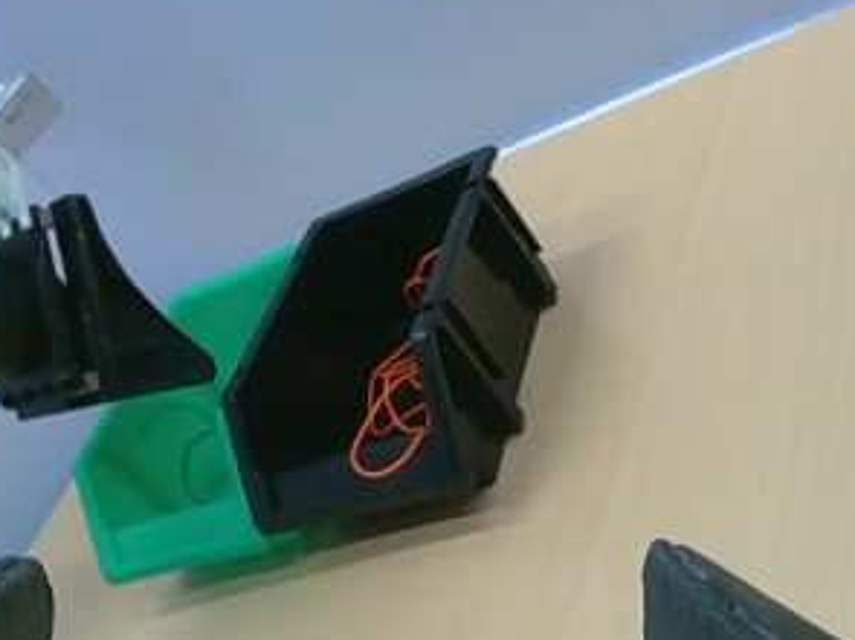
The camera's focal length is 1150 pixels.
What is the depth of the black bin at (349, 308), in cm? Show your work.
Actual span ≈ 17.2 cm
Edge pixels: (231, 429), (555, 287)
Span in the image = √((555 - 231)² + (429 - 287)²) = 354 px
Distance from the camera = focal length × actual span / span in the image = 1150 × 17.2 / 354 = 55.9 cm
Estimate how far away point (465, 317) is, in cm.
48.8
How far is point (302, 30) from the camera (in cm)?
72.5
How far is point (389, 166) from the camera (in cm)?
79.2
